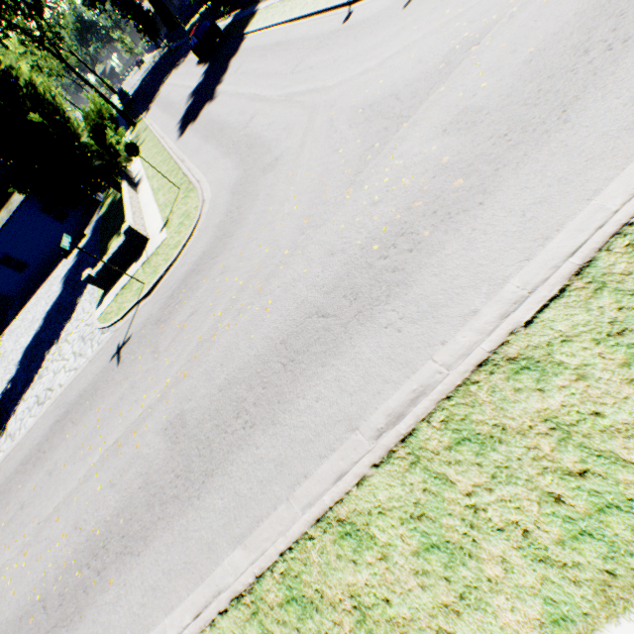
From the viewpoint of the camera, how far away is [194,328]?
778 cm

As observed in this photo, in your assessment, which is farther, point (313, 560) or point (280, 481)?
point (280, 481)

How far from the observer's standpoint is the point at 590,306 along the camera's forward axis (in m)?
3.25

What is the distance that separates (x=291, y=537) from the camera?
156 inches

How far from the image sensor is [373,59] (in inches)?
342

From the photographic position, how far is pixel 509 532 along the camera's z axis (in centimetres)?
284

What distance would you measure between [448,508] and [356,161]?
6594mm

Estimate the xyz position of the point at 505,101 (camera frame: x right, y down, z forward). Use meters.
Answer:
(3.15, -3.60, 5.30)

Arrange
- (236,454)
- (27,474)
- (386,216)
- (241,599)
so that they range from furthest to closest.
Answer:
(27,474), (386,216), (236,454), (241,599)

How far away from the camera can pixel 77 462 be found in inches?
320

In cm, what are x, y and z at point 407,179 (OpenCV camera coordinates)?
(166, -251, 581)

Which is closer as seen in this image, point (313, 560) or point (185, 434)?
point (313, 560)

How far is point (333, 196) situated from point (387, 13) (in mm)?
7244

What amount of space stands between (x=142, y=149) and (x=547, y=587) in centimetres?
2975

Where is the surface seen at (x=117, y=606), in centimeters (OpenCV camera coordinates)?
(-330, 479, 524)

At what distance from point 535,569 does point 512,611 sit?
389 mm

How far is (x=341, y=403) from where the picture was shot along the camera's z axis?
14.9ft

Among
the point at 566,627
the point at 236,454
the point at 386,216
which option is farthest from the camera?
the point at 386,216

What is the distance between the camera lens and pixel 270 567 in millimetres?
3945

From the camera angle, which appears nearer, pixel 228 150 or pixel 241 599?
pixel 241 599

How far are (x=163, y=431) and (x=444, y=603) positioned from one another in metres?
5.76

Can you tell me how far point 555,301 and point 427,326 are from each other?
1421 millimetres

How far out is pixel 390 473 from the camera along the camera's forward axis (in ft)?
11.9
